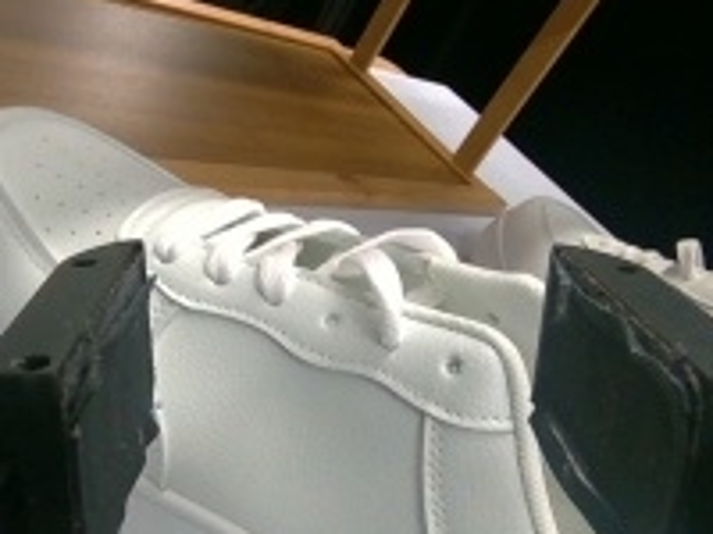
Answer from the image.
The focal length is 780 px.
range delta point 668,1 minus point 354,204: 0.89 m
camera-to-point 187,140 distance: 0.41 m
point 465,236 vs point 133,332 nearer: point 133,332
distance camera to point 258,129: 0.46 m
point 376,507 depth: 0.18 m
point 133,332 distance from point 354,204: 0.36 m
